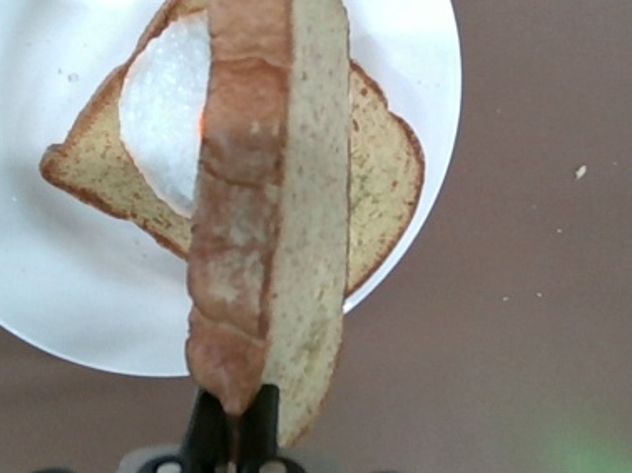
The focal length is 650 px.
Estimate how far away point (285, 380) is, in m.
0.154
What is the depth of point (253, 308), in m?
0.141
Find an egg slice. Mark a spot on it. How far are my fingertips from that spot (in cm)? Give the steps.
Where the fingertips would meet: pixel (240, 423), depth ≈ 16.4 cm
Egg slice: pixel (166, 84), depth ≈ 24.5 cm
Ahead = object depth - fingertip depth = 24.5 - 16.4 = 8.1 cm
Right of the fingertips ≈ -3.4 cm
Down from the fingertips ≈ -9.9 cm
Straight-line distance = √(ahead² + right² + down²) = √(8.1² + (-3.4)² + (-9.9)²) = 13.2 cm
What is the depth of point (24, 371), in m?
0.295
